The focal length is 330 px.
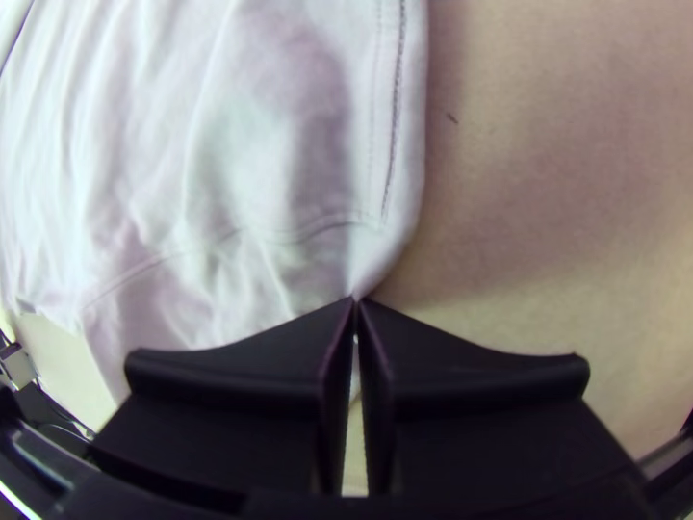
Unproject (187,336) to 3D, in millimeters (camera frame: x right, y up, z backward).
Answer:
(-78, -39, -146)

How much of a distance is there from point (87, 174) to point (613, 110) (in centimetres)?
22.4

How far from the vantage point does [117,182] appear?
124 mm

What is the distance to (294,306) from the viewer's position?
11.5cm

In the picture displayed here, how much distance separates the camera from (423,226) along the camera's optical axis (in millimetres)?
101

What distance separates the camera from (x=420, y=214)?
99 mm

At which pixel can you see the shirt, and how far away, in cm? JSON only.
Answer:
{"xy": [184, 194], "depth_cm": 11.3}

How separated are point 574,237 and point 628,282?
34 mm

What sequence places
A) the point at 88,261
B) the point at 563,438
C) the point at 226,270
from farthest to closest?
the point at 88,261, the point at 226,270, the point at 563,438

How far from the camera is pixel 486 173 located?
3.52 inches

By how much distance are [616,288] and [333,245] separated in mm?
104

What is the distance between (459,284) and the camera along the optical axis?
0.345 feet

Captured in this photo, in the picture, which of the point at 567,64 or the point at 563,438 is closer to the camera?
the point at 563,438

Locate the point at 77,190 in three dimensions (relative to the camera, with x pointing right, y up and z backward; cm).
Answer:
(-14.9, 3.2, -13.4)

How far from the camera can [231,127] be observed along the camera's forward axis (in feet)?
0.320

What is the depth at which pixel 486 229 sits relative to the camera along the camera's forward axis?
0.096 meters

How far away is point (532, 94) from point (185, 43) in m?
0.122

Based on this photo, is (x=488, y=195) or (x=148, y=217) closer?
(x=488, y=195)
